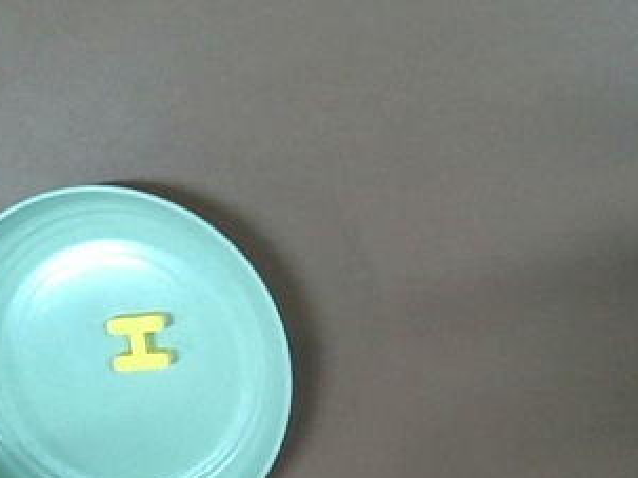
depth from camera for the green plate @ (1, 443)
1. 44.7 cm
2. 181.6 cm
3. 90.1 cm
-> 1.
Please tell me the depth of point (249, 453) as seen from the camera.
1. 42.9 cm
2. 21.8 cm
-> 1.
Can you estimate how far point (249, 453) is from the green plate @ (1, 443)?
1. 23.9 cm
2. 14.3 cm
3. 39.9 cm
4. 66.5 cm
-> 2.
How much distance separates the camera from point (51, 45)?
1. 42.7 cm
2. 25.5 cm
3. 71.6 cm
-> 1.
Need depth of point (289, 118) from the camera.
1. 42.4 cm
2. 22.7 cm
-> 1.
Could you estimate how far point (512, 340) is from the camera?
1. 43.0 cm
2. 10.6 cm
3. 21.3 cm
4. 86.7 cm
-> 1.
